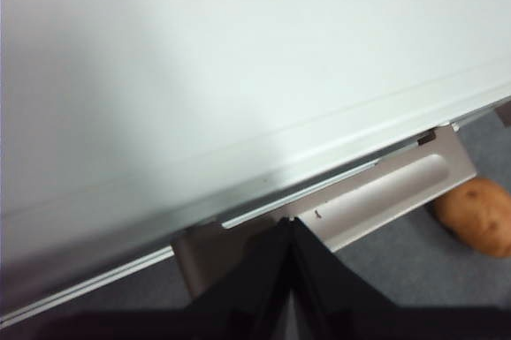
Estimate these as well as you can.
Question: In which direction and by how much should the end effector translate sideways to align with the potato at pixel (488, 220) (centimeters)? A rough figure will do. Positive means left.
Answer: -18

